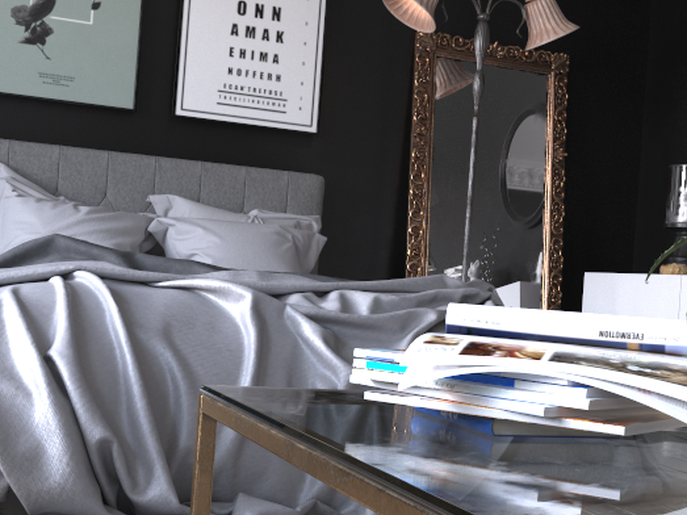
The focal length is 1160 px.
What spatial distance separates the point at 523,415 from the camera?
3.89ft

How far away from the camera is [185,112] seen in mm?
6175

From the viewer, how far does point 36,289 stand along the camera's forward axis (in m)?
3.54

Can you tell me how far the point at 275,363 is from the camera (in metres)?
3.52

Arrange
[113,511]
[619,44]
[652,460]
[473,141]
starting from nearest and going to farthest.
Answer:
[652,460] < [113,511] < [473,141] < [619,44]

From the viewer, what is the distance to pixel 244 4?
20.6ft

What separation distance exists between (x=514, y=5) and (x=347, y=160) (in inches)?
55.3

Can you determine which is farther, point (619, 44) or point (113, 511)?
point (619, 44)

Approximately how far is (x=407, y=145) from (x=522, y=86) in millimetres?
800

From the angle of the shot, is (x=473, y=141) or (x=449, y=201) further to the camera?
(x=449, y=201)

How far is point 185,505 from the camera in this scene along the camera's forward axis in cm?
333

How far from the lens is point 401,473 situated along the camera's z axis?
0.97 metres

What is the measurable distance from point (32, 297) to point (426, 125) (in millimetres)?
3494

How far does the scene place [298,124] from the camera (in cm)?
637

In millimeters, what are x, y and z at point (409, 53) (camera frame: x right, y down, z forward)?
(375, -1157, 6623)

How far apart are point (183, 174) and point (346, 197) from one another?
94 cm

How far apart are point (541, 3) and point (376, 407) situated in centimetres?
494

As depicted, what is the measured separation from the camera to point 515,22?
22.4 ft

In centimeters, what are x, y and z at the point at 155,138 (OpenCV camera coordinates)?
(-96, -61, 618)

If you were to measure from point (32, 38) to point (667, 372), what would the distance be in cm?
524

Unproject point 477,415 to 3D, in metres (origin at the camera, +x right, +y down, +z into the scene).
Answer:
(0.15, 0.17, 1.28)

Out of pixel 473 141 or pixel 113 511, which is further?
pixel 473 141

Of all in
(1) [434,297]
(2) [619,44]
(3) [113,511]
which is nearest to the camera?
(3) [113,511]
